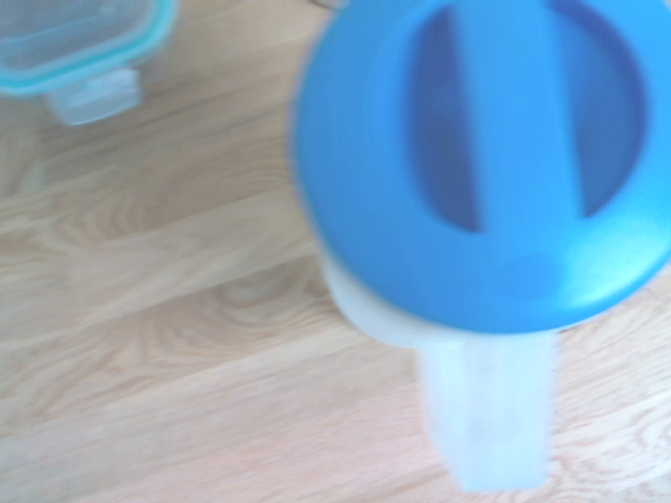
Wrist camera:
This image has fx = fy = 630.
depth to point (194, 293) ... 16 in
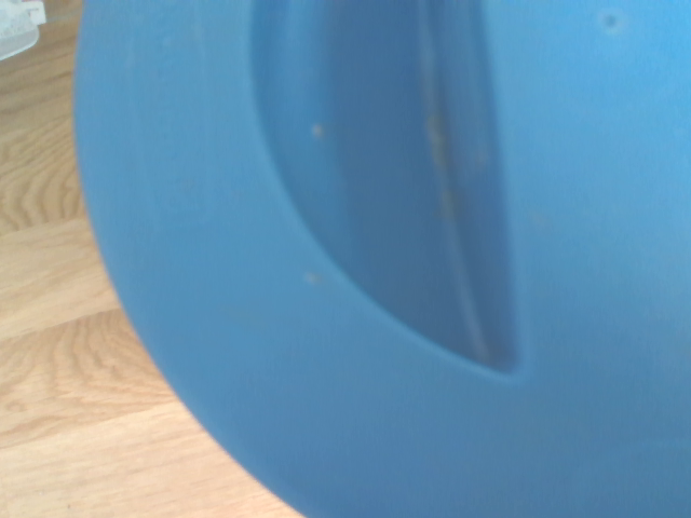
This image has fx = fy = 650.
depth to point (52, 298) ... 13 in
